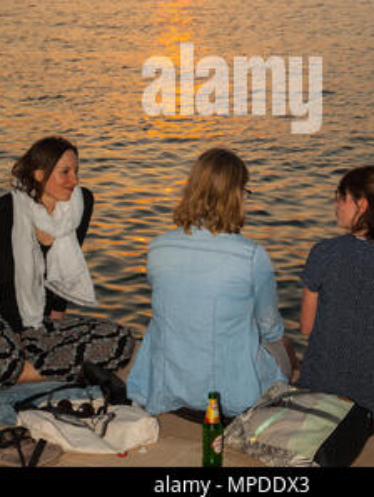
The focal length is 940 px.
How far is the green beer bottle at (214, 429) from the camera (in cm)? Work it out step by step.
Edges: (212, 392), (212, 467)
Physical size ≈ 38.6 cm
Apparent size = 467 - 392 = 75 px
Distance from the camera = focal length × physical size / apparent size = 940 × 38.6 / 75 = 483.8 cm
